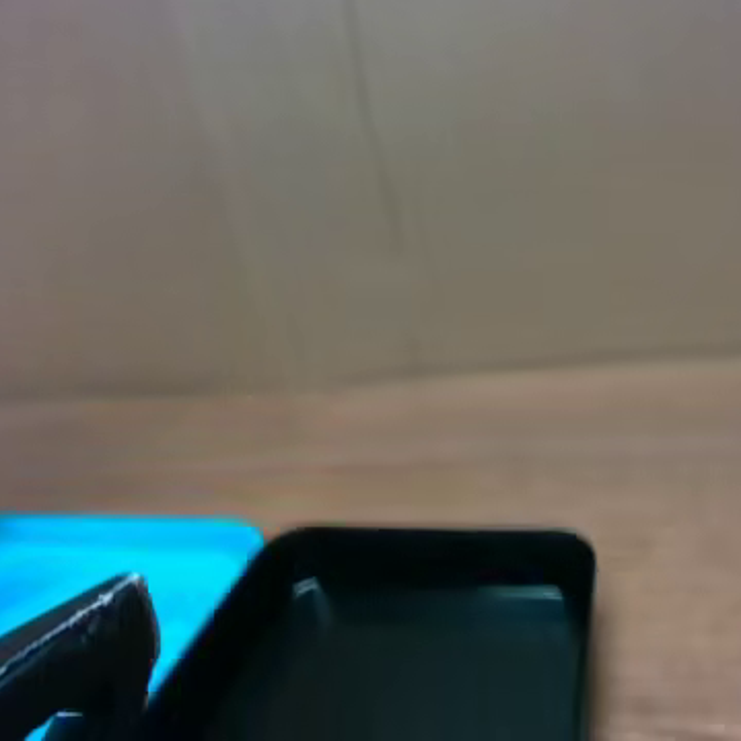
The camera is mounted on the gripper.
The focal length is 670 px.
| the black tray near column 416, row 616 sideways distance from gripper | Left by 3.1 cm. |
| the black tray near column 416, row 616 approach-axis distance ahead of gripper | 20.2 cm. |
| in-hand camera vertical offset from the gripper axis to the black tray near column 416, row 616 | Down by 20.2 cm. |
